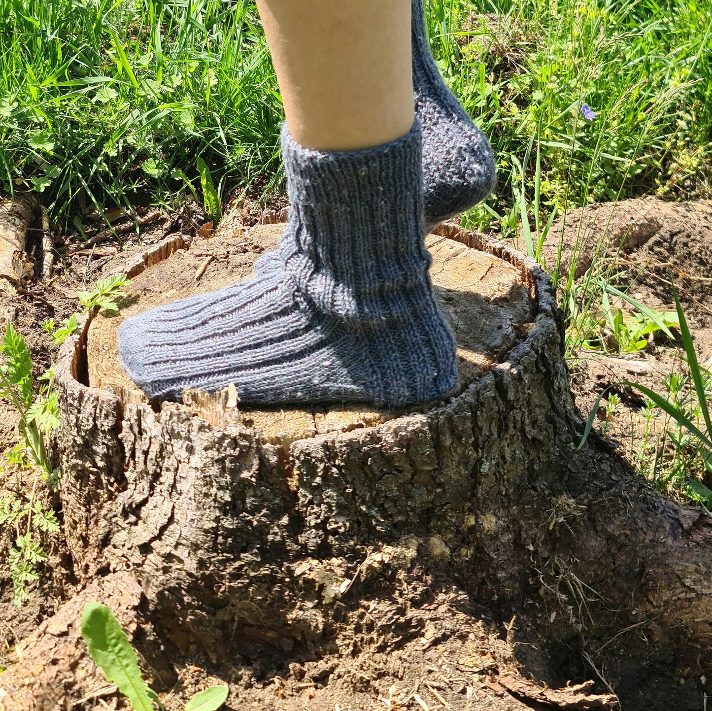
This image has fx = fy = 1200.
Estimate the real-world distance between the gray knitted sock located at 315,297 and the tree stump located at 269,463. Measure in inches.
4.9in
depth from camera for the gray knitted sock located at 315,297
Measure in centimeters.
85.1cm
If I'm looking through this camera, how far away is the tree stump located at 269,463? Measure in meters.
0.811m
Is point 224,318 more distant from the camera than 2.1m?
no
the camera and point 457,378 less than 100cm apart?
yes
